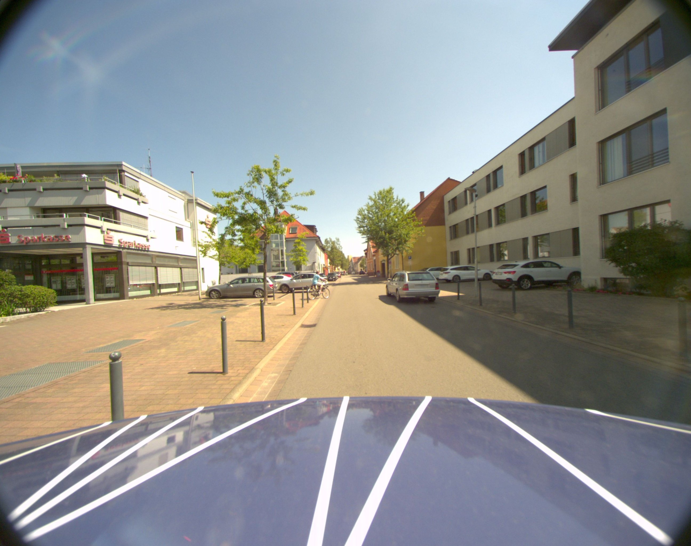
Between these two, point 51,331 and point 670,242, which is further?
point 51,331

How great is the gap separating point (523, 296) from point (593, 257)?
3.57 meters

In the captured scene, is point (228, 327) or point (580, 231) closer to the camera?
point (228, 327)

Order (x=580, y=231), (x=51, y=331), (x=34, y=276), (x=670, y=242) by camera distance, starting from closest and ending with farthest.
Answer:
1. (x=670, y=242)
2. (x=51, y=331)
3. (x=580, y=231)
4. (x=34, y=276)

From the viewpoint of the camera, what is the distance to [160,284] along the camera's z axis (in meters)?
19.0

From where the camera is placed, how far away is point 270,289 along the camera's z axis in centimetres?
1590

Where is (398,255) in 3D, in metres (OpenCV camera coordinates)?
(6.53, -2.60, 30.62)

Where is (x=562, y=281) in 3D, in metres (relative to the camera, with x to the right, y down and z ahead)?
(11.26, 0.29, 12.64)

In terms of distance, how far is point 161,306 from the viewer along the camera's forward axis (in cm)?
1329

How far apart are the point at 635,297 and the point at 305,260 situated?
27.9 m

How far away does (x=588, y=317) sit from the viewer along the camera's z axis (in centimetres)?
681

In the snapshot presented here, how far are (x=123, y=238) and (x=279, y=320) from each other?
14.6m

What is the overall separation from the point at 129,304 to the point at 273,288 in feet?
27.5

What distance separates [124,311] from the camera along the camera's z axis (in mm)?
11780

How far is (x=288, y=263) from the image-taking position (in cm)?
3903

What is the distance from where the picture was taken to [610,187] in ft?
34.0

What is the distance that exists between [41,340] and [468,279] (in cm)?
2390

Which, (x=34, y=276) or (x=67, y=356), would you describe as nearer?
(x=67, y=356)

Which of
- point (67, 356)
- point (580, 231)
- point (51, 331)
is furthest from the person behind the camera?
point (580, 231)

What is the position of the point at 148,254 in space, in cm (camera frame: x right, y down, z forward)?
(-1485, -157, 1821)

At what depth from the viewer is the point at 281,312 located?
10600 millimetres

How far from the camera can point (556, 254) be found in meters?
16.0

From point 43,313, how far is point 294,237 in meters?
29.0
